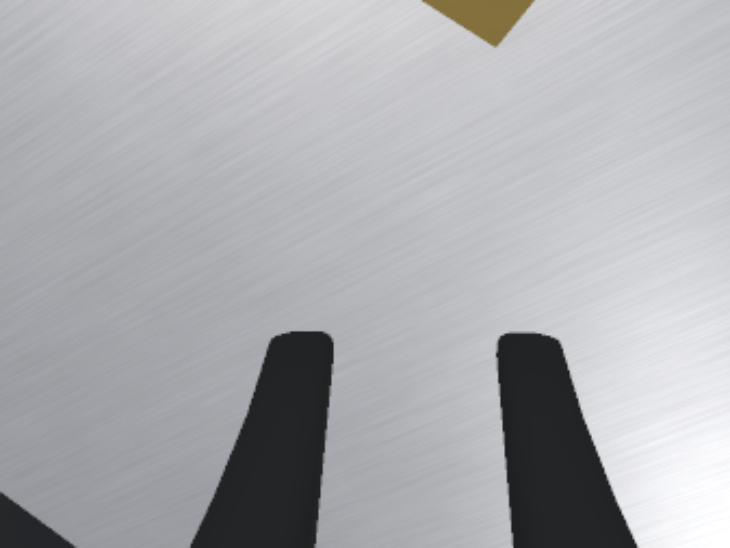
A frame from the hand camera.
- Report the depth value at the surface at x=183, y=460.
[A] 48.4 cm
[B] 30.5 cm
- A
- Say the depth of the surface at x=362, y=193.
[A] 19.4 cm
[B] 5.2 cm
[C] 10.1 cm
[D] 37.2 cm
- D
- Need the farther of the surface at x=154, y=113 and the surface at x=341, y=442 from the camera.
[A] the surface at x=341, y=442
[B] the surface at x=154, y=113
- A
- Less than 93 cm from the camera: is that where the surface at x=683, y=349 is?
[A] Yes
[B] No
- A
